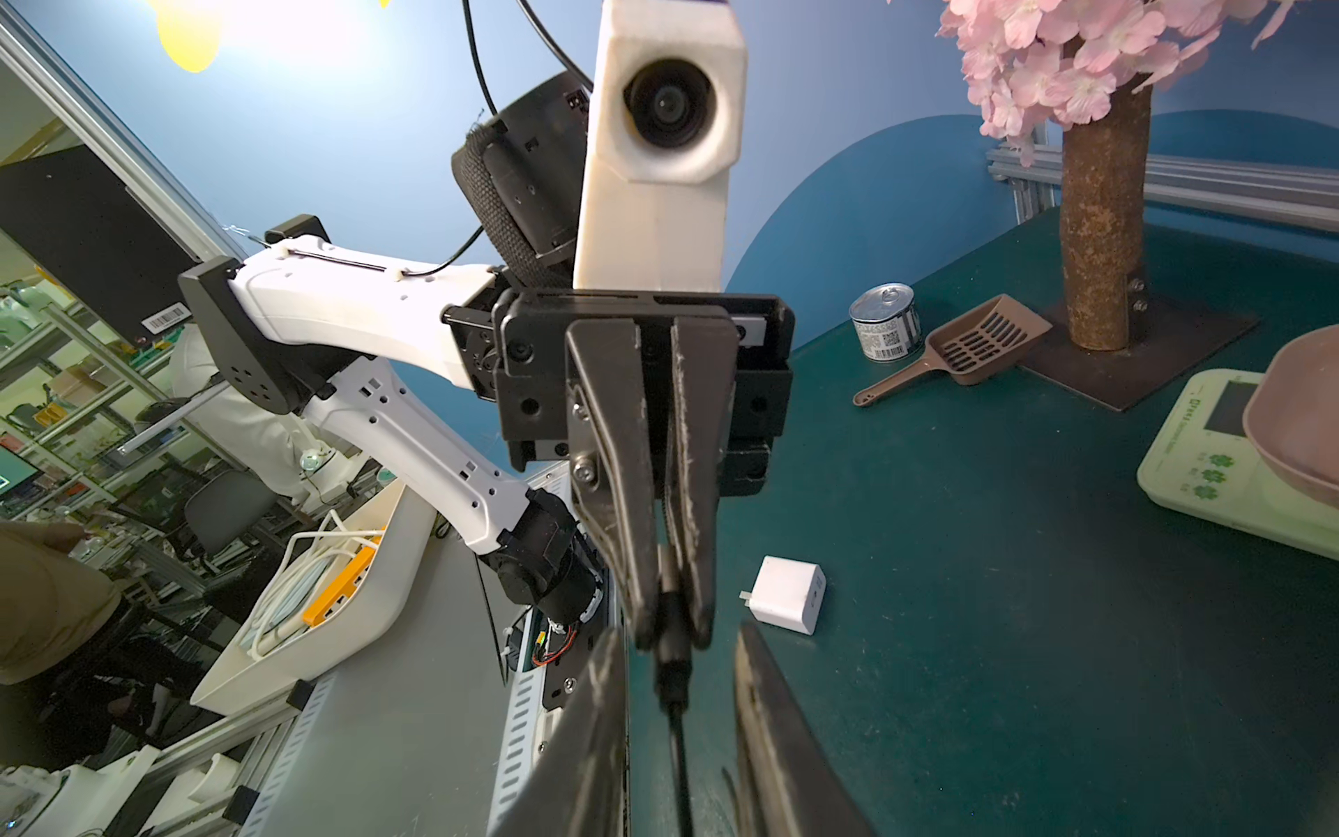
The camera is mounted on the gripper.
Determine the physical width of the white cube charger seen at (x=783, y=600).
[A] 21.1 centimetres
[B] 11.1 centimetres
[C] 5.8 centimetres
[C] 5.8 centimetres
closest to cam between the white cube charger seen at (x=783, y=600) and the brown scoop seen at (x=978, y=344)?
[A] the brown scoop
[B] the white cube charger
[B] the white cube charger
